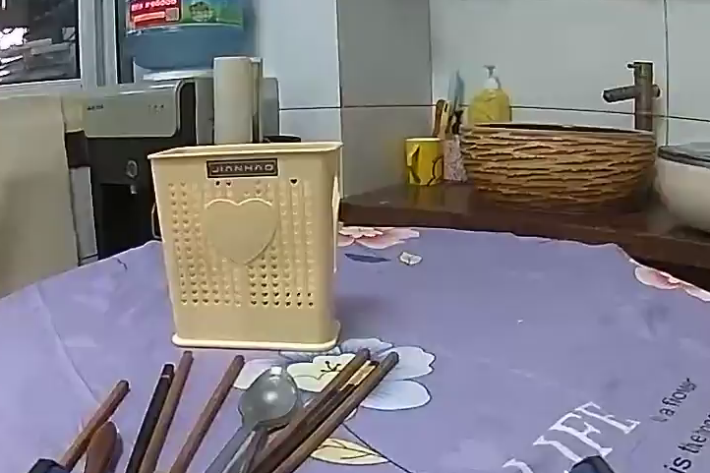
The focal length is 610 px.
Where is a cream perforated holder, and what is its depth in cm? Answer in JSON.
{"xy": [248, 217], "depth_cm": 44.3}
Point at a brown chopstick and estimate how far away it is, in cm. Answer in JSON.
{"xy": [231, 373], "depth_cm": 42.4}
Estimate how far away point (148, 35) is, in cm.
110.8
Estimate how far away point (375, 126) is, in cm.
128.1
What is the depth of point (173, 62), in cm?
114.1
